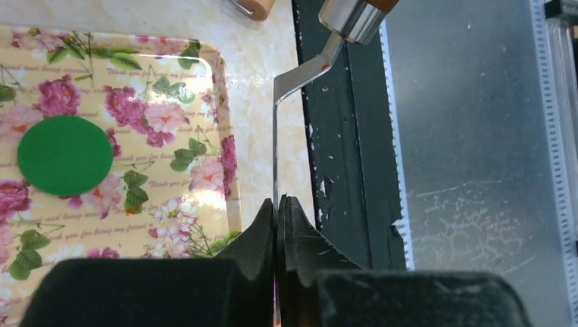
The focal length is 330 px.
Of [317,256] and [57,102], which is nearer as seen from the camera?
[317,256]

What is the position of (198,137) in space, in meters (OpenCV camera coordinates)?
(-0.084, -0.024, 0.305)

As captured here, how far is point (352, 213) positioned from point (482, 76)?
315mm

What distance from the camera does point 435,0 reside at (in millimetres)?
465

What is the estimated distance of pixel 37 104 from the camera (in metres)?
0.25

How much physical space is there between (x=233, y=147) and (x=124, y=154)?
9.4 cm

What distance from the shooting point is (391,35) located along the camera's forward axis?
422 millimetres

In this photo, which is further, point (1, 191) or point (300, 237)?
point (1, 191)

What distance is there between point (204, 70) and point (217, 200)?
125mm

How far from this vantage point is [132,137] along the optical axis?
27.8cm

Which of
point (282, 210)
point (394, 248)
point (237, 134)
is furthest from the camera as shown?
point (394, 248)

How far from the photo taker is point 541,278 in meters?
0.53

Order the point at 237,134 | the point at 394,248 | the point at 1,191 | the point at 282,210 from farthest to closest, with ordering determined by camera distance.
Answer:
the point at 394,248 → the point at 237,134 → the point at 1,191 → the point at 282,210

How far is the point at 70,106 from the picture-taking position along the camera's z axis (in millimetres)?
259

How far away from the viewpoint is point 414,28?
1.452 ft

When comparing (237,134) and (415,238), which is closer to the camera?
(237,134)

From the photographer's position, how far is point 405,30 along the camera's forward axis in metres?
0.43

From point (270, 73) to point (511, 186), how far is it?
421 millimetres

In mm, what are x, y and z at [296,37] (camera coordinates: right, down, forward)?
(8, -142, 368)

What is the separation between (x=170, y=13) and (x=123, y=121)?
11.4 centimetres

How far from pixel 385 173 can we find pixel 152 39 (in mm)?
291

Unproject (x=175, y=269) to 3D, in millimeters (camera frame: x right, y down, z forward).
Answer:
(-12, 11, 33)

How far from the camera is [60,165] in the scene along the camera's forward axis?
0.25 metres
